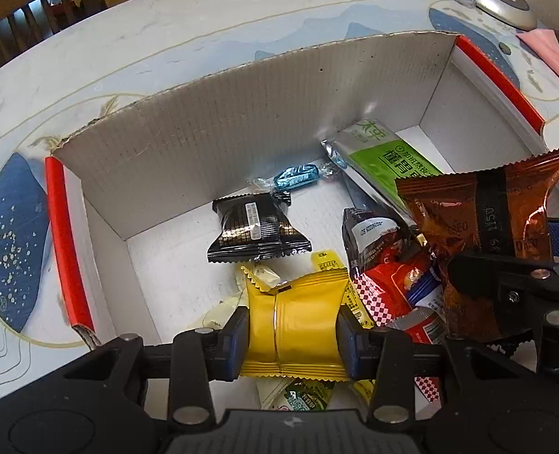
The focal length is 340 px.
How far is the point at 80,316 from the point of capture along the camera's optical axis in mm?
112

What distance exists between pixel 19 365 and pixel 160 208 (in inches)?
6.84

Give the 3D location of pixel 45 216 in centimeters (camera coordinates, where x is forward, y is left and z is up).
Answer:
(24.8, 20.3, 1.0)

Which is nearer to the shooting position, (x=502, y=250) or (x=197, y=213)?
(x=502, y=250)

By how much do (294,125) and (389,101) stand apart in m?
0.082

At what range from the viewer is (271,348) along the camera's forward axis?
14.1 cm

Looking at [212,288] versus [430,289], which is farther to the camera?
[212,288]

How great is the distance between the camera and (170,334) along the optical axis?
8.23 inches

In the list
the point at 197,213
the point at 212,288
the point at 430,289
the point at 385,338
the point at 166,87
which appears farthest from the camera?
the point at 166,87

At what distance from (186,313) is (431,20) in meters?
0.478

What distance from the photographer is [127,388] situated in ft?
0.227

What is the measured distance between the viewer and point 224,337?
0.365 feet

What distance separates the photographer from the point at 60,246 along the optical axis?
123 millimetres

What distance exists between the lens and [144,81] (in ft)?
1.029

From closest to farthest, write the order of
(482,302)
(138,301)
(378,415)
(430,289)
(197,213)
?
(378,415), (482,302), (430,289), (138,301), (197,213)

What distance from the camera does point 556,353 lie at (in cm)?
6.7

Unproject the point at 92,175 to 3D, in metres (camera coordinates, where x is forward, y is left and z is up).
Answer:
(0.171, 0.105, 0.029)

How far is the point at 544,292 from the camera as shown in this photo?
81 mm

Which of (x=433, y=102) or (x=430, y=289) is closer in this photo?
(x=430, y=289)

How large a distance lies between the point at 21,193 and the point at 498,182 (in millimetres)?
366

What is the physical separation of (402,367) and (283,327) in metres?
0.072

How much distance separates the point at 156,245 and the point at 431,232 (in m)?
0.182

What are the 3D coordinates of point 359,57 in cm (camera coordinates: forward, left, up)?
(19.2, -4.9, 10.6)
